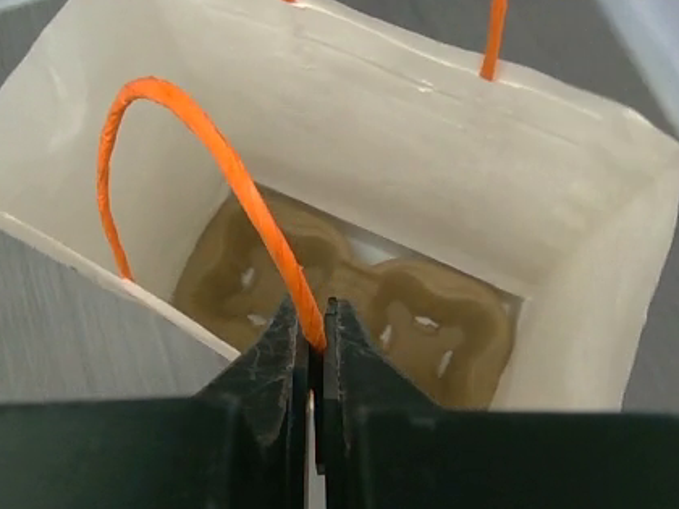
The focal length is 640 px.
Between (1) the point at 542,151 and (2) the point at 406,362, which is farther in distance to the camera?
(2) the point at 406,362

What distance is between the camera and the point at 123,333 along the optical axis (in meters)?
0.504

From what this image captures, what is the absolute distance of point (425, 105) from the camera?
24.5 cm

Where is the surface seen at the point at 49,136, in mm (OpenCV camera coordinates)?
(-101, -41, 218)

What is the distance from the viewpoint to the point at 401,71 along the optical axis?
23.4 centimetres

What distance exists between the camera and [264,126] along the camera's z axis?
0.944 ft

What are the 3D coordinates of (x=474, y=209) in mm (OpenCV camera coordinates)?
(60, -20, 285)

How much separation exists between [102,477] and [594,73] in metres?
0.614

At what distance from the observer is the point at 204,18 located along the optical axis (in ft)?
0.793

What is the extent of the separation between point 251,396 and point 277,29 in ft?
0.605

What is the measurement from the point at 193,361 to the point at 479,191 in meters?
0.304

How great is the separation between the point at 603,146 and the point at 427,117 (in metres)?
0.067

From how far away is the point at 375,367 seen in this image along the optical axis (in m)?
0.099

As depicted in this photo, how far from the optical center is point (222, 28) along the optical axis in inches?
9.59

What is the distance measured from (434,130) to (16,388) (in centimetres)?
40.6

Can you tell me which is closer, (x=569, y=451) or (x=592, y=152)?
(x=569, y=451)

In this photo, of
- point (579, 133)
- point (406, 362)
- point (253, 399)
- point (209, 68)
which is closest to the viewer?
point (253, 399)

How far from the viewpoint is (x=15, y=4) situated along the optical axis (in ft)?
2.055

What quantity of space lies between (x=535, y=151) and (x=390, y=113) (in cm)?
5.9

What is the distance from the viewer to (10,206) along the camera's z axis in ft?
0.691

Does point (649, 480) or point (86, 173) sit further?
point (86, 173)

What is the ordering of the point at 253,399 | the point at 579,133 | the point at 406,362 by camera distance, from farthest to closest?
the point at 406,362, the point at 579,133, the point at 253,399

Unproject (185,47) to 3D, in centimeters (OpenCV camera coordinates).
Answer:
(-6.3, -8.4, 25.4)
